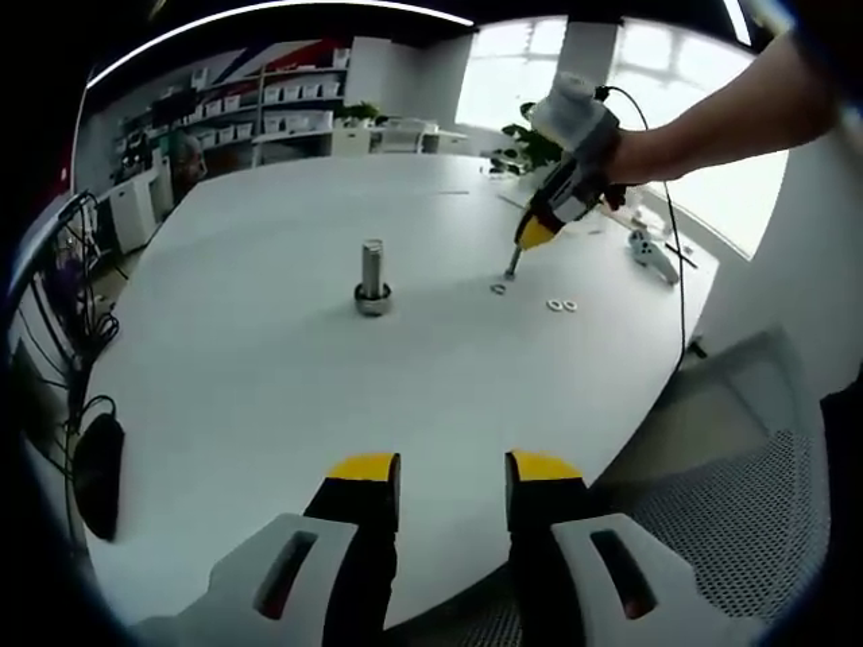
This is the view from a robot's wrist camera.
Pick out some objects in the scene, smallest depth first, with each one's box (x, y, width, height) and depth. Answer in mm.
metal bolt: [361, 239, 22, 60]; 227 mm
white game controller: [628, 230, 52, 56]; 526 mm
green potted plant: [491, 102, 71, 75]; 796 mm
white storage bin: [317, 111, 16, 20]; 2354 mm
white cabinet: [330, 128, 41, 28]; 2367 mm
green potted plant: [334, 102, 46, 26]; 2580 mm
white storage bin: [236, 123, 18, 17]; 3093 mm
white storage bin: [264, 116, 19, 17]; 3314 mm

